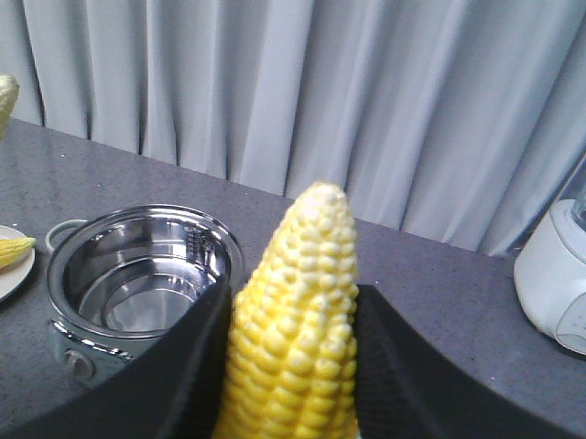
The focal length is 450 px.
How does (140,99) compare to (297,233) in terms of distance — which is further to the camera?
(140,99)

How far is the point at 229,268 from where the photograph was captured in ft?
1.980

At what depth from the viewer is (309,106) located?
847 mm

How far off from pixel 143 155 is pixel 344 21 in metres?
0.530

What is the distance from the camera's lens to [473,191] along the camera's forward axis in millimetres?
823

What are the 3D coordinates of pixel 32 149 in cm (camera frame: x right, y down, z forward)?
(-55.2, -12.5, 97.9)

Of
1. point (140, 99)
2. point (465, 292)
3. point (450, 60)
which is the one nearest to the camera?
point (450, 60)

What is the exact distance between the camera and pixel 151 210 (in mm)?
662

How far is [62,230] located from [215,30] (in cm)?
42.1

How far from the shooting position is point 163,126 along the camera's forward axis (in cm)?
95.2

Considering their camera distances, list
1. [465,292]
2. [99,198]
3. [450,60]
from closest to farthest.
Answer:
[450,60] < [465,292] < [99,198]

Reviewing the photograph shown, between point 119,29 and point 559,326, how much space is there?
912 millimetres

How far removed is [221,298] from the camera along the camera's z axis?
106 millimetres

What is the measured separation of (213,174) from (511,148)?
0.582m

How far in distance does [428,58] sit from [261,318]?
0.741 metres

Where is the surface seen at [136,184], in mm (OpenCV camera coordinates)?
(-314, -48, 929)

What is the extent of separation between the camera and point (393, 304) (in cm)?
74.8

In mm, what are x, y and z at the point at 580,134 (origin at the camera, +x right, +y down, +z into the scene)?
(454, -114, 711)

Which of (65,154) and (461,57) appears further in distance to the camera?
(65,154)

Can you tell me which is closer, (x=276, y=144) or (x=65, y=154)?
(x=276, y=144)

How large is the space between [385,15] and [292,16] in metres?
0.151

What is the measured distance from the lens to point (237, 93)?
0.878 metres

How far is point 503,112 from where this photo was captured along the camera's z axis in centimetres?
74.2
